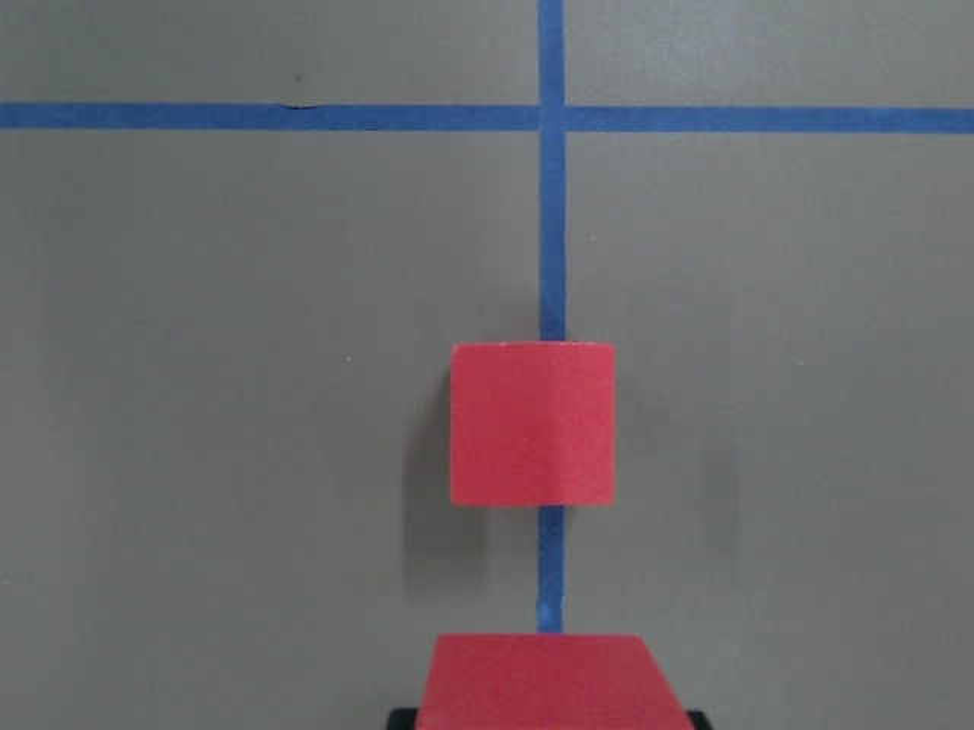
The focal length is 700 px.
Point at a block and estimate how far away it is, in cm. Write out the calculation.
Position in the image: (533, 403)
Opposite edges: (451, 424), (614, 424)
Apparent span = 614 − 451 = 163 px
Physical span ≈ 5.0 cm
Distance = focal length × physical span ÷ apparent span = 700 × 5.0 ÷ 163 = 21.5 cm
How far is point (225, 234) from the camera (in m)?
0.26
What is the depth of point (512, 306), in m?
0.27
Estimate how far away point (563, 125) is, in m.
0.27
